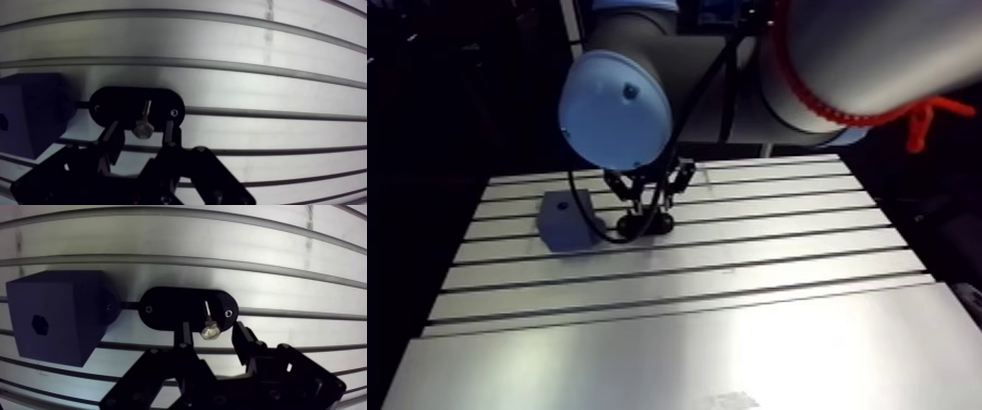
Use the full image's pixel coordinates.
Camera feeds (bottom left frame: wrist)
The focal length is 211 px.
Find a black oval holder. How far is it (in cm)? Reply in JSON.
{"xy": [164, 308], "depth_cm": 21.1}
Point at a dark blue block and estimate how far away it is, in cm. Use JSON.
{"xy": [55, 316], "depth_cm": 15.0}
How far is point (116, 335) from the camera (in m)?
0.232
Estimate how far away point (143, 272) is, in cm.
21.1
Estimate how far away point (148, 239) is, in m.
0.201
